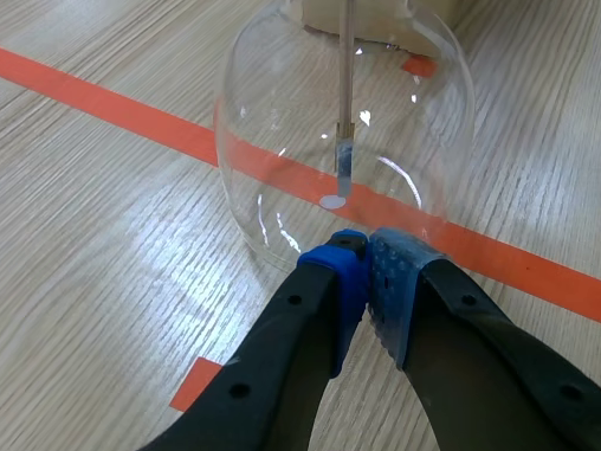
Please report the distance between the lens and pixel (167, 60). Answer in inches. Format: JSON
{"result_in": 10.9}
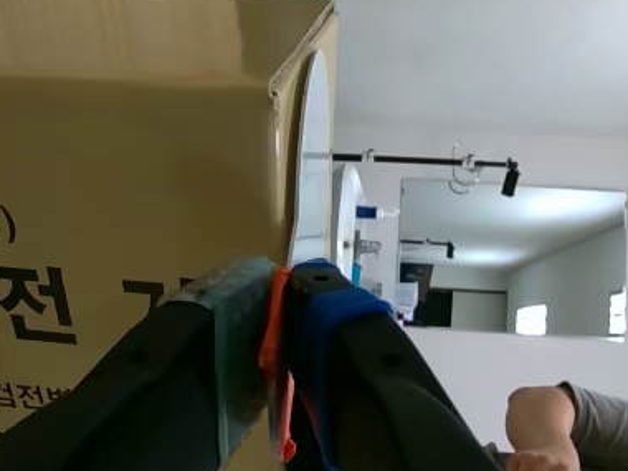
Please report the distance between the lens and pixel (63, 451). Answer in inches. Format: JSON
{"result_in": 2.7}
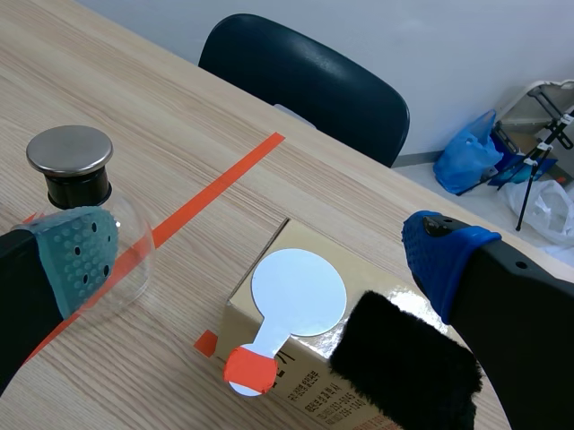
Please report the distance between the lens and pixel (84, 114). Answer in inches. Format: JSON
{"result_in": 19.7}
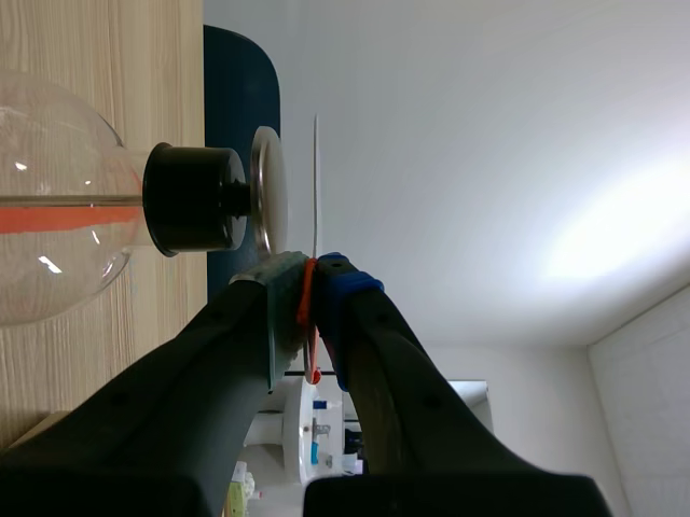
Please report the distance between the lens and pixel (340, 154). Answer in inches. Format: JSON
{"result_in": 52.0}
